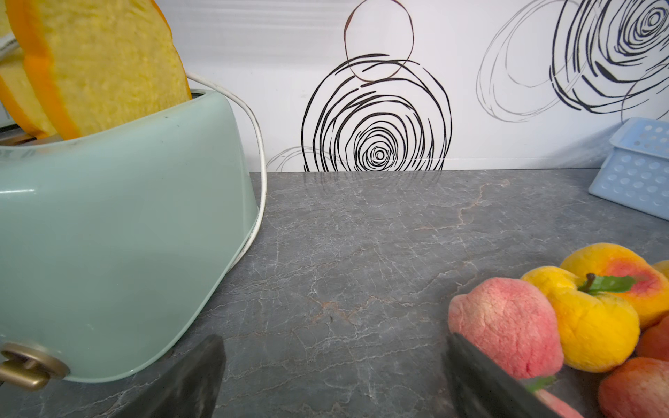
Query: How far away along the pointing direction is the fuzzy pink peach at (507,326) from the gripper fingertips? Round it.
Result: approx. 5 centimeters
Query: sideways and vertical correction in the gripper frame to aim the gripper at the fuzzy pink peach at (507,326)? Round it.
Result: right 12 centimeters, then down 5 centimeters
